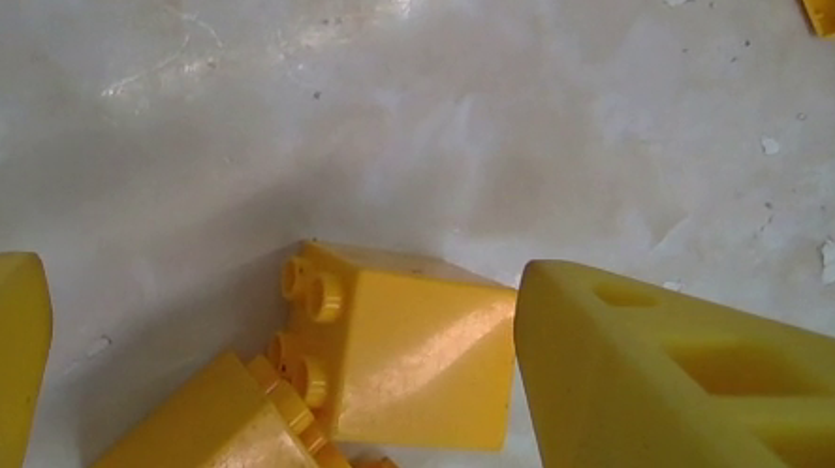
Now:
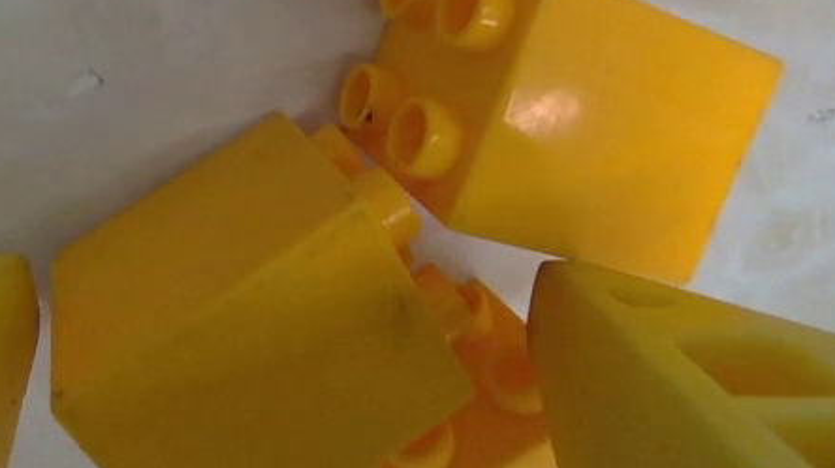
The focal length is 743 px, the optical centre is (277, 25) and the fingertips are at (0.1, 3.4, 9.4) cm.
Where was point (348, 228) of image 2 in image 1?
[265, 422]
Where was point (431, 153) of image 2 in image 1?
[312, 392]
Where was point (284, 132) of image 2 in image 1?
[231, 363]
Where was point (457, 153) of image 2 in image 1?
[327, 391]
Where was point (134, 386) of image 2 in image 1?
out of view
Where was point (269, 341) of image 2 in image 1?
out of view
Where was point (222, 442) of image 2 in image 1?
out of view
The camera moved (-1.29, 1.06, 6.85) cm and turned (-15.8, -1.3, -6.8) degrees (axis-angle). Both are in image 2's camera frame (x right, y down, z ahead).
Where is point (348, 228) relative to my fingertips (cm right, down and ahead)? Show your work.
Same point in image 1: (265, 422)
Lens distortion: small
Without the rotation = (265, 422) rotated by (15.8, 1.3, 6.8) degrees = (251, 185)
Parallax in x = 251 - 348 = -97 px
Pixels from centre = 251 - 277 = -26 px
Depth = (focal length * move right - pixels from centre * move ahead) / parallax = (743 * (-1.29) - (-26) * 6.85) / (-97) = (-958.47 - (-178.1)) / (-97) = -780.37 / (-97) = 8.0 cm
Right of the camera = (x - centre x) * depth / focal length = (348 - 277) * 8.0 / 743 = 0.8 cm
Down from the camera = (y - centre y) * depth / focal length = (228 - 25) * 8.0 / 743 = 2.2 cm
From the fingertips = (right, down, depth) - fingertips = (0.8, 2.2, 8.0) - (0.1, 3.4, 9.4) = (0.7, -1.2, -1.4) cm
Would the fingertips close on that exact spot? maybe
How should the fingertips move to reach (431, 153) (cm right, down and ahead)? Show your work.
Same point in image 1: (312, 392)
Lens distortion: small
Without the rotation = (312, 392) rotated by (15.8, 1.3, 6.8) degrees = (297, 165)
Parallax in x = 297 - 431 = -134 px
Pixels from centre = 297 - 277 = 20 px
Depth = (focal length * move right - pixels from centre * move ahead) / parallax = (743 * (-1.29) - 20 * 6.85) / (-134) = (-958.47 - 137) / (-134) = -1095.47 / (-134) = 8.2 cm
Right of the camera = (x - centre x) * depth / focal length = (431 - 277) * 8.2 / 743 = 1.7 cm
Down from the camera = (y - centre y) * depth / focal length = (153 - 25) * 8.2 / 743 = 1.4 cm
From the fingertips = (right, down, depth) - fingertips = (1.7, 1.4, 8.2) - (0.1, 3.4, 9.4) = (1.6, -2.0, -1.2) cm
Would the fingertips close on that exact spot? no
